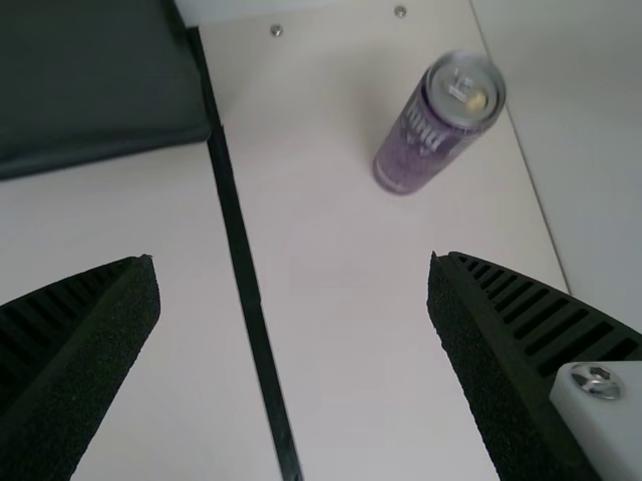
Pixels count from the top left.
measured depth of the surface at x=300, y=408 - 35.3cm.
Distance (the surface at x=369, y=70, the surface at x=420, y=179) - 14.8cm.
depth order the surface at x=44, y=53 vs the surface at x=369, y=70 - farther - The surface at x=369, y=70.
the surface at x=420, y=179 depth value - 35.0cm.
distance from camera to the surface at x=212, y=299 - 36.3cm.
